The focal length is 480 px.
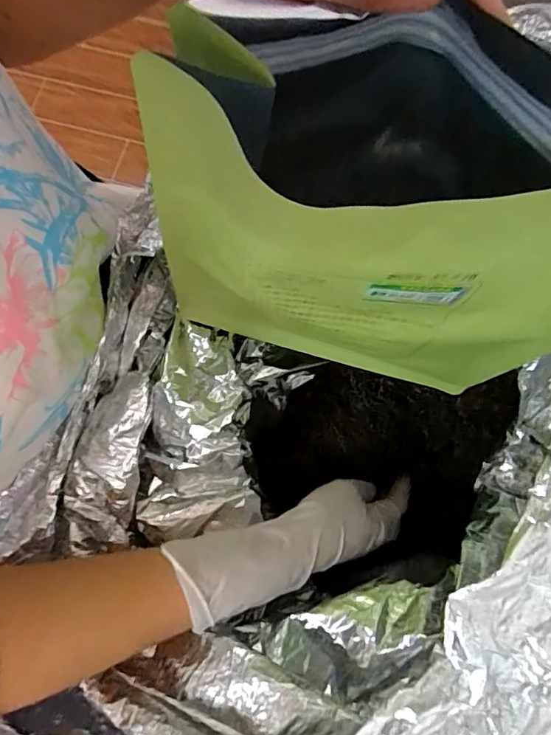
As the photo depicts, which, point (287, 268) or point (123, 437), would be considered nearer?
point (287, 268)

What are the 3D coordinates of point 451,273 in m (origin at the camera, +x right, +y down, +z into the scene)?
(0.074, -0.041, 0.195)

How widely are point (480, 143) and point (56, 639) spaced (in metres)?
0.34

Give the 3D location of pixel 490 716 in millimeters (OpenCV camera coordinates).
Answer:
(86, 135, 202)

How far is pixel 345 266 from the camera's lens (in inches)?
7.53

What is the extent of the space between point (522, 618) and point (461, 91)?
0.23 m

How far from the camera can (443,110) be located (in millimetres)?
216

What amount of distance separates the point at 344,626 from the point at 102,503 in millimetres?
185

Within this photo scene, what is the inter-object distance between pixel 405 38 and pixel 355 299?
0.12 metres

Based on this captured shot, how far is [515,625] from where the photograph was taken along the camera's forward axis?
20.6 cm

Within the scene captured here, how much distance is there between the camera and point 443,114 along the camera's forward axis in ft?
0.72

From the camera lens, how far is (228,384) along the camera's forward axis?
1.148 feet

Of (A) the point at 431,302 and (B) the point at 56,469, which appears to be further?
(B) the point at 56,469

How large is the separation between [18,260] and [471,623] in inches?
10.07

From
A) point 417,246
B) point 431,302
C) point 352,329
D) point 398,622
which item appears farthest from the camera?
point 398,622

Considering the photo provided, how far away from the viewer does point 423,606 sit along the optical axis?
0.33 meters

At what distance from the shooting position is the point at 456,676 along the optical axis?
0.20 meters

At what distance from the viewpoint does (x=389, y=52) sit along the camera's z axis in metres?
0.20

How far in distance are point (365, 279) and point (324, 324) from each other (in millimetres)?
77

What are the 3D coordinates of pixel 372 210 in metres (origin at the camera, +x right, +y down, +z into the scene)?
(0.031, -0.049, 0.144)

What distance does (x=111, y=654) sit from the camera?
0.962 ft

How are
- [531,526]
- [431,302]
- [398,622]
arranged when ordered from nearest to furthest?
[531,526] → [431,302] → [398,622]

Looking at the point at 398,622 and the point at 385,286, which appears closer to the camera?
the point at 385,286
